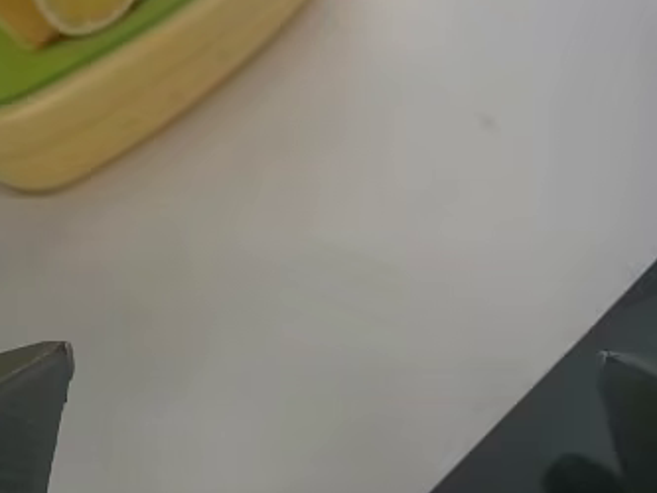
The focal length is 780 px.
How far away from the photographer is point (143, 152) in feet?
0.781

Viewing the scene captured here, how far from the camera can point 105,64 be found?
0.181 metres

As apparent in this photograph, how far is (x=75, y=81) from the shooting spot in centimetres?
17.9

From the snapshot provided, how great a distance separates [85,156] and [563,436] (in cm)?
14.3

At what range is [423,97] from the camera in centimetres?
25.6

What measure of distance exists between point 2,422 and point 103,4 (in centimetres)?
12.0

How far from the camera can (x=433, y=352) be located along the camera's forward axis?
0.206m

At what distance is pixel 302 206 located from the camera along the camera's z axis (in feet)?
0.755

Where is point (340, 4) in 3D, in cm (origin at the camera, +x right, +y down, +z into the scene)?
(0.4, -8.2, 27.7)

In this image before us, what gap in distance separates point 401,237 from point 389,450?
63 millimetres

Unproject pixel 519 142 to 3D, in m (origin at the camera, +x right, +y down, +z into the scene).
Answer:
(0.058, -0.031, 0.247)

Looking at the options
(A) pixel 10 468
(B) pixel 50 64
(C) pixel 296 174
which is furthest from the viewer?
(C) pixel 296 174

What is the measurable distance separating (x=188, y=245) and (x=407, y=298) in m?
0.063

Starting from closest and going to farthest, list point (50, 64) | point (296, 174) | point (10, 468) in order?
point (10, 468)
point (50, 64)
point (296, 174)

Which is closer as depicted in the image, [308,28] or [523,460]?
[523,460]

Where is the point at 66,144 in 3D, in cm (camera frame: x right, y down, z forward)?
(-6.6, -2.5, 19.4)

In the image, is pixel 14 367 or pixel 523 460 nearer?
pixel 14 367

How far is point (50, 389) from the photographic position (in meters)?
0.089

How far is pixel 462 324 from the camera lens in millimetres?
211

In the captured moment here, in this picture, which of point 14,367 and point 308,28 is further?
point 308,28

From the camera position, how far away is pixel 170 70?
200 millimetres

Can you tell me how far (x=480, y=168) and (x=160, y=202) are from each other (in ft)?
0.315
